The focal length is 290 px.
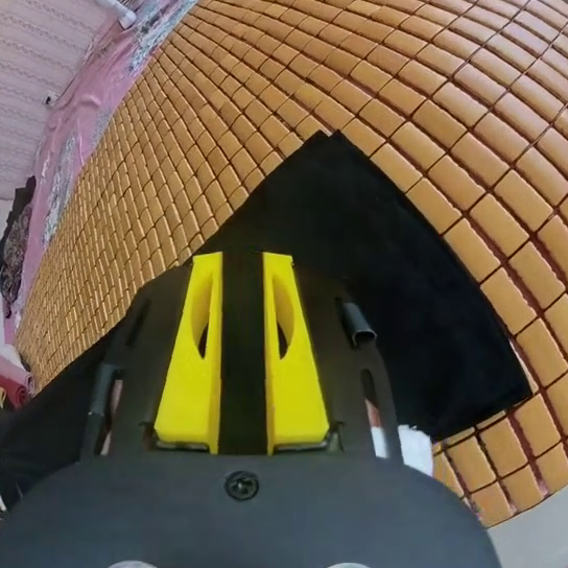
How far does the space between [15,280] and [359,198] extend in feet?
4.94

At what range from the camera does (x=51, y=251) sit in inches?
26.83

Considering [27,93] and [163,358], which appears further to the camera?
[27,93]

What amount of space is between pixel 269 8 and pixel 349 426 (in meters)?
0.45

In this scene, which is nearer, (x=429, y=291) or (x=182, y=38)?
(x=429, y=291)

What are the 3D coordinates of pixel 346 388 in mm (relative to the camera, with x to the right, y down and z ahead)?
(16, 26, 72)

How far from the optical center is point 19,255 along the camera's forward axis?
3.128 ft

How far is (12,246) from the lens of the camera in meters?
0.96

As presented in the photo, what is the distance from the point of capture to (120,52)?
0.60m

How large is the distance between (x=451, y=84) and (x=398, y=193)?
0.10 m

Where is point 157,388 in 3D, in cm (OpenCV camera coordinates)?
(-3.1, 2.7, 6.6)

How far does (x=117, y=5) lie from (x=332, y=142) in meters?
0.94

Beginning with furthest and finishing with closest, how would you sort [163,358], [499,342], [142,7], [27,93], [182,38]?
[27,93]
[142,7]
[182,38]
[499,342]
[163,358]

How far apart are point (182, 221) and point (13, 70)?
5.733 feet

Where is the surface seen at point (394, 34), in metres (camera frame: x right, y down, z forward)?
(0.109, -0.219, 0.195)

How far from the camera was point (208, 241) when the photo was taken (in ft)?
0.96

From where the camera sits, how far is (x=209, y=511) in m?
0.04

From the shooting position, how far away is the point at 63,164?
0.75m

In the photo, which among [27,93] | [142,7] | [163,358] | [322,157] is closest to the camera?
[163,358]

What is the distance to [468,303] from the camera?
16.7 cm

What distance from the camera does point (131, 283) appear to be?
383 millimetres

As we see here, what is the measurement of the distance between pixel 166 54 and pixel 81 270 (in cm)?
47.5

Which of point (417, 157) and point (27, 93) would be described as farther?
point (27, 93)
